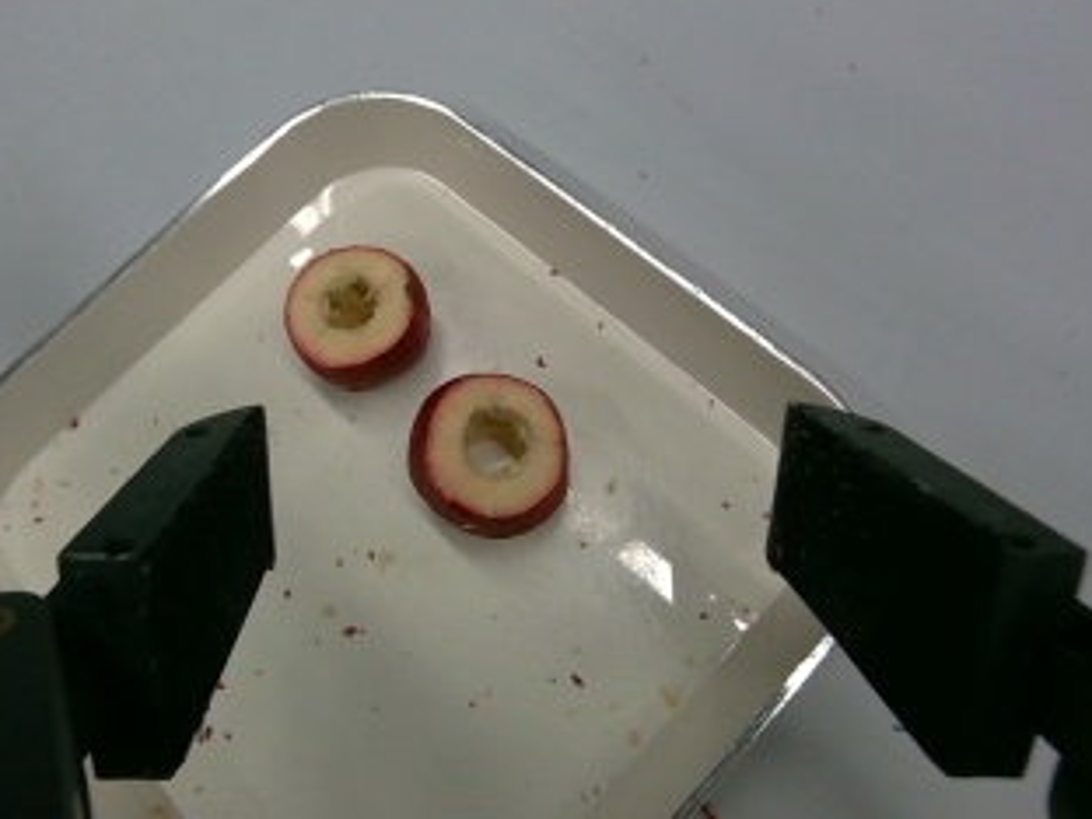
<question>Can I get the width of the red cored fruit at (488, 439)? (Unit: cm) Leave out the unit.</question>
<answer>2.7</answer>
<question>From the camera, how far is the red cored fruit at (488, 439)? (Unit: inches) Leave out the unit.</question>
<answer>5.6</answer>
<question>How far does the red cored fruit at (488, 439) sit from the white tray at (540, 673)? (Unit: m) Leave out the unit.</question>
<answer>0.044</answer>
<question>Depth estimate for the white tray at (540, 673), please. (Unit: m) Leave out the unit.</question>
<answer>0.141</answer>
